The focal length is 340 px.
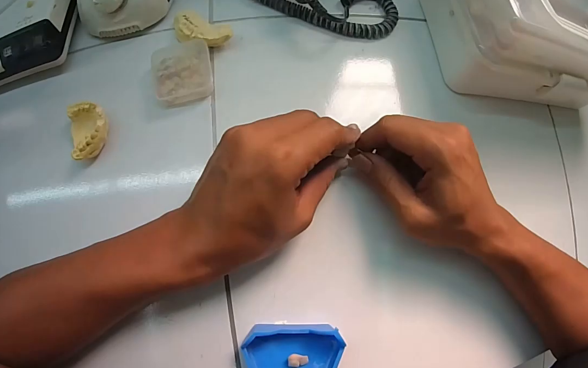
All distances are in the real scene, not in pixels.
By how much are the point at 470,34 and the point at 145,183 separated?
318 millimetres

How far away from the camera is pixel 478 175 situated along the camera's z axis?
222 mm

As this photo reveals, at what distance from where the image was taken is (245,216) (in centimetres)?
19.9

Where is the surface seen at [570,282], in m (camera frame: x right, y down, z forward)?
(0.257, 0.088, 0.222)

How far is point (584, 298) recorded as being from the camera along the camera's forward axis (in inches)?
8.49

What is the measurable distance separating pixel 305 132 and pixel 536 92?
0.279 metres

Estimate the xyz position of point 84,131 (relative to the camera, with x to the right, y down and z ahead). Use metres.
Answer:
(-0.194, -0.050, 0.264)

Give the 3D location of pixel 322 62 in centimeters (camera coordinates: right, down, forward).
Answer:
(2.7, -11.7, 30.9)

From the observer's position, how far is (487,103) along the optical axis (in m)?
0.325

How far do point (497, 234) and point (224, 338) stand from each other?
23.9cm

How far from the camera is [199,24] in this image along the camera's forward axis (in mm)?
296

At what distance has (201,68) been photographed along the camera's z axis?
0.956 ft

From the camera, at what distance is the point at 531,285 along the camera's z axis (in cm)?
23.1

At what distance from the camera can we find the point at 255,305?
262 millimetres

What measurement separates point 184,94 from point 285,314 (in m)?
0.209

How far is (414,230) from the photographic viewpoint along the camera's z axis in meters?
0.235
